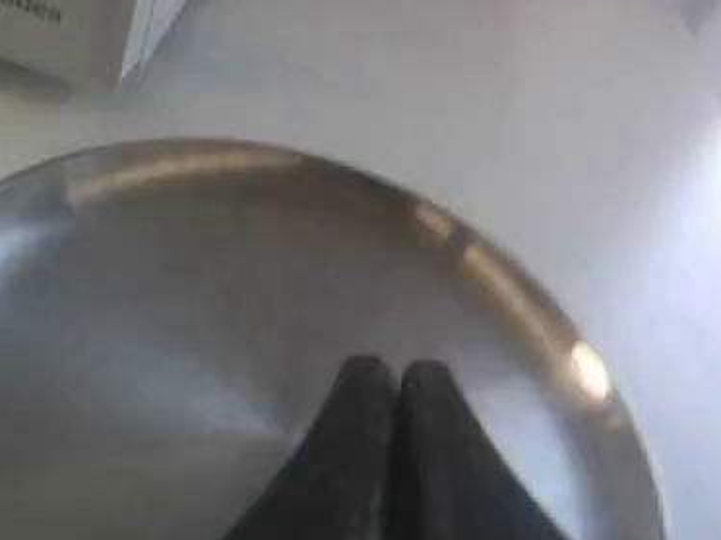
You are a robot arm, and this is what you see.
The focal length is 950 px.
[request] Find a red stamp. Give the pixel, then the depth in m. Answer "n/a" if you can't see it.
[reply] n/a
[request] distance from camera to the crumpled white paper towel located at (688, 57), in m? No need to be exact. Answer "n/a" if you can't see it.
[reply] n/a
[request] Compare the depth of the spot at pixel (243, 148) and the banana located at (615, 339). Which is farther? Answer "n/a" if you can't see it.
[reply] n/a
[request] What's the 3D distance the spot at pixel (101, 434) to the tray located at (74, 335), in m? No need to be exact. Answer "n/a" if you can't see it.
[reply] 0.04
